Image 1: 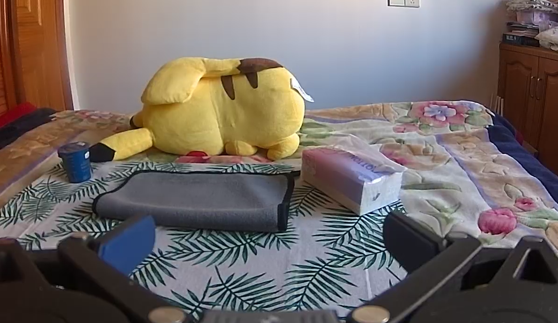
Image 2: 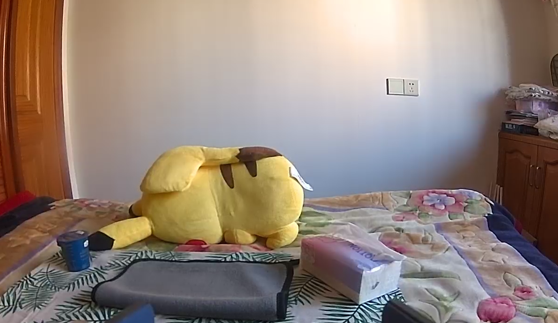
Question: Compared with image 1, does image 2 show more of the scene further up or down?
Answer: up

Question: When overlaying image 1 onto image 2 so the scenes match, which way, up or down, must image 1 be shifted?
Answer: down

